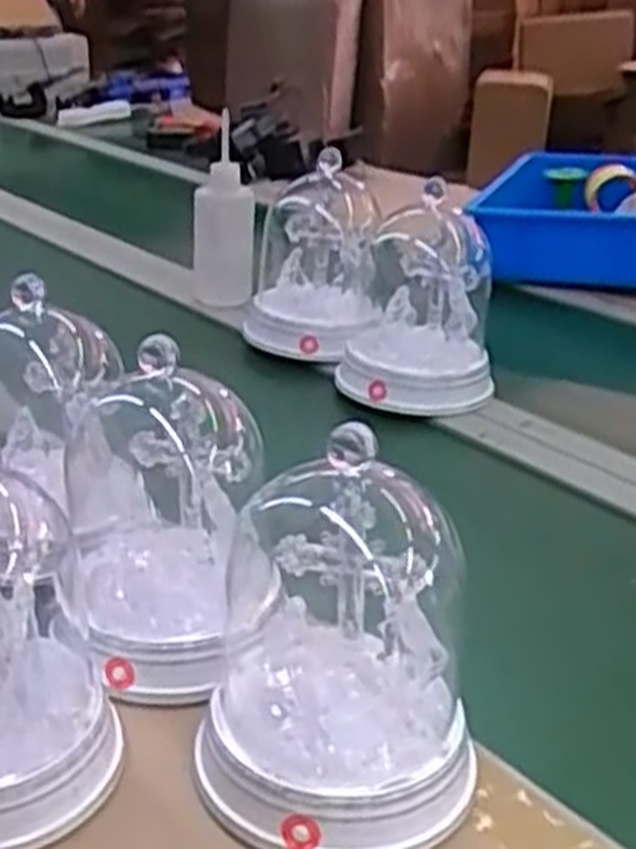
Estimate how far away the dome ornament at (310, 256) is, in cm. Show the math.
Edge pixels: (333, 147), (288, 359)
Physical span ≈ 23.0 cm
Span in pixels = √((333 − 288)² + (359 − 147)²) = 217 px
Focal length ≈ 1090 px
Depth = focal length × physical span ÷ span in pixels = 1090 × 23.0 ÷ 217 = 115.5 cm
